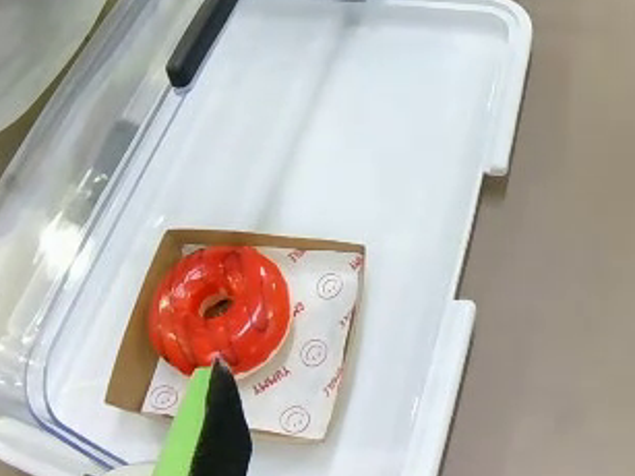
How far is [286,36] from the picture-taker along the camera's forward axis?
62.8cm

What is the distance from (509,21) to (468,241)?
19.5 centimetres

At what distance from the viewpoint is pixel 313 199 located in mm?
532

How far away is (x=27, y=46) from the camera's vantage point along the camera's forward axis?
0.795 meters

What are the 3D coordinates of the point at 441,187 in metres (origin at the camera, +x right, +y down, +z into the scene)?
(0.086, -0.035, 0.516)

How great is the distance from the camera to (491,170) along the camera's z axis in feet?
1.613

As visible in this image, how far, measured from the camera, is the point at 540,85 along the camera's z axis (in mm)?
552

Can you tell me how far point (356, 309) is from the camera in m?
0.457

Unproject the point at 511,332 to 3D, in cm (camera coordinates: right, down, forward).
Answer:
(11.9, 6.0, 45.3)

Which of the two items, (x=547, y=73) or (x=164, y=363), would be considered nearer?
(x=164, y=363)

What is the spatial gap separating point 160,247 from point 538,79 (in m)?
0.312

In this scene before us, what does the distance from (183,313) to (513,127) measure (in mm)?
256

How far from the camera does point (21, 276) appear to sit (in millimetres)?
336

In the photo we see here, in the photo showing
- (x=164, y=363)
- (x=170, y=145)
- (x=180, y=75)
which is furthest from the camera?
(x=170, y=145)

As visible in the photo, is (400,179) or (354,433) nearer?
(354,433)

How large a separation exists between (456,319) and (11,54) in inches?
23.81

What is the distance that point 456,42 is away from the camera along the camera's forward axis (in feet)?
1.918

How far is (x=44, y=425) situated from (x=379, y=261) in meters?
0.256

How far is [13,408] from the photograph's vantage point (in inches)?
12.26

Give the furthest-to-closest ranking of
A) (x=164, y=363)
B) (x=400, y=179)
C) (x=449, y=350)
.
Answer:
(x=400, y=179) > (x=164, y=363) > (x=449, y=350)

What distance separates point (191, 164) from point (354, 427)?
24.5cm

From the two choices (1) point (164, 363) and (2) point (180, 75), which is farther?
(1) point (164, 363)

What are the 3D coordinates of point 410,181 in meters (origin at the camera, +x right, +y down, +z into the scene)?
(0.065, -0.040, 0.524)
